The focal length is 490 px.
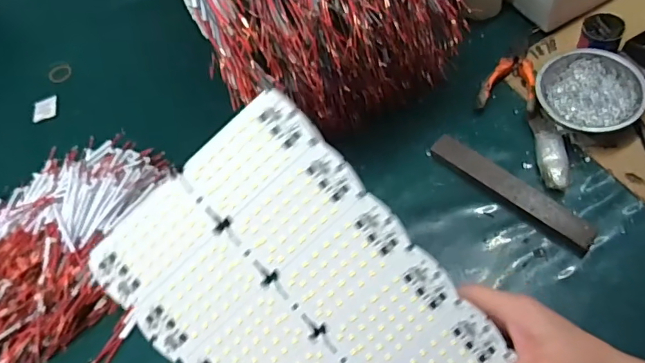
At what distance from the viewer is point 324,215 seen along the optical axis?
1.136ft

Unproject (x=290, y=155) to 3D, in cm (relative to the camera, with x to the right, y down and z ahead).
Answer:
(-2.0, -1.8, 34.7)

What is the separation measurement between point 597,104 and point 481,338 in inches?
15.26

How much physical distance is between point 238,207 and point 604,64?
1.638ft

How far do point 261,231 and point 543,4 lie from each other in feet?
1.666

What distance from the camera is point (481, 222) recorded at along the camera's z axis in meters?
0.540

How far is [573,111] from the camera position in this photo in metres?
0.574

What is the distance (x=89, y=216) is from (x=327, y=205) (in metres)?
0.348

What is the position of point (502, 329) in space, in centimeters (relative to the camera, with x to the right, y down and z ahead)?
(13.1, 10.7, 34.4)

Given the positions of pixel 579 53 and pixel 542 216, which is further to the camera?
pixel 579 53

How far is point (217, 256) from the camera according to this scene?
36.2 cm

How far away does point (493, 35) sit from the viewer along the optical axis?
0.670m

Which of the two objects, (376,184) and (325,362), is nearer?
(325,362)

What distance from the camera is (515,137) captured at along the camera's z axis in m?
0.590

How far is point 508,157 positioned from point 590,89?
14.6 cm

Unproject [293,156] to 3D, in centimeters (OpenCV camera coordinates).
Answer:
(-1.9, -1.8, 34.7)

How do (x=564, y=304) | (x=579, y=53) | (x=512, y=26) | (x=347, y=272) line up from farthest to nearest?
1. (x=512, y=26)
2. (x=579, y=53)
3. (x=564, y=304)
4. (x=347, y=272)

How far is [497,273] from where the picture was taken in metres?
0.511

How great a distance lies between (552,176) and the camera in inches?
21.01

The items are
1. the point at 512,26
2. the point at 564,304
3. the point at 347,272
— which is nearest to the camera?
the point at 347,272

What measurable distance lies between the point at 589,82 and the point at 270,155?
1.503 ft

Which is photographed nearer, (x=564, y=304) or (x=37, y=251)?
(x=564, y=304)

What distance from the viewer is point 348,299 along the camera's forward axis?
1.138 ft
